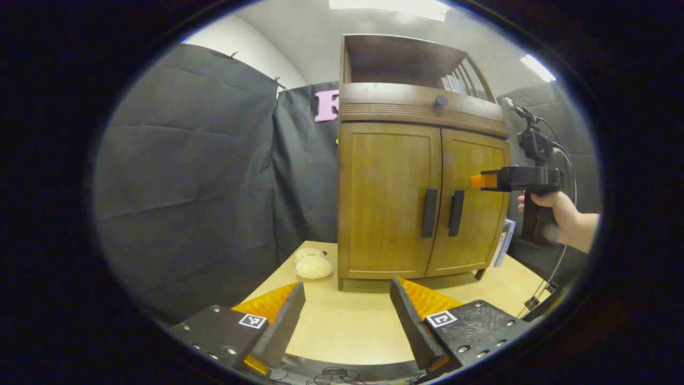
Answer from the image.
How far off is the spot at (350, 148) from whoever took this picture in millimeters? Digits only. 433
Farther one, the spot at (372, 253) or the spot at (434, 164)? spot at (372, 253)
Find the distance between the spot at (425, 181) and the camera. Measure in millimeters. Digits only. 418
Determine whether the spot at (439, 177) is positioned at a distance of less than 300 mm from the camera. no
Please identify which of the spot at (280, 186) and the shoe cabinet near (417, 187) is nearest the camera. shoe cabinet near (417, 187)
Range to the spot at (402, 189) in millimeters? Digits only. 431
